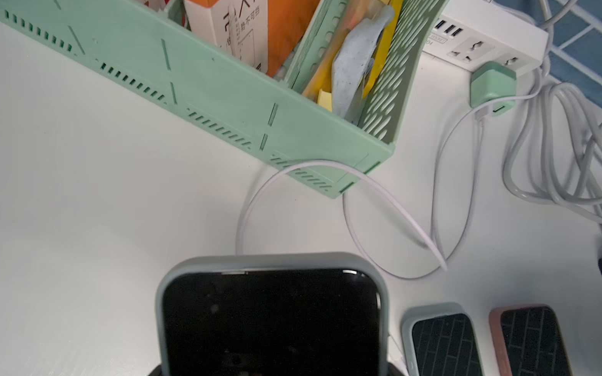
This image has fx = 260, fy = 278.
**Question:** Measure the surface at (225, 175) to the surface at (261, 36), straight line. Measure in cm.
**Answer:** 10.7

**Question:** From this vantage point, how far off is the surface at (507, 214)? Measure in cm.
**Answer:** 32.0

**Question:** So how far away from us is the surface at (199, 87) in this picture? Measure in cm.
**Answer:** 19.2

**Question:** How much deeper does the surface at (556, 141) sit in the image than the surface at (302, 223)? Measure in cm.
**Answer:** 14.4

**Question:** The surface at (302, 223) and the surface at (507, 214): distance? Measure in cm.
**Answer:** 24.7

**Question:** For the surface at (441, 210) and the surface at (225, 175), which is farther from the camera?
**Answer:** surface at (441, 210)

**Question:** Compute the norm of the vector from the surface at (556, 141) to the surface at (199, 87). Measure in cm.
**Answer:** 44.5

